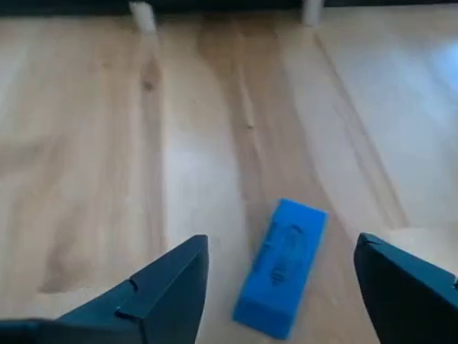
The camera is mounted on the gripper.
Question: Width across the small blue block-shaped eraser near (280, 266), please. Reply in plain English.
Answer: The real-world width of the small blue block-shaped eraser near (280, 266) is close to 1.9 cm.

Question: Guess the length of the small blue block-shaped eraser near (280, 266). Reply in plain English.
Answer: The longest visible dimension of the small blue block-shaped eraser near (280, 266) is 5.0 cm.

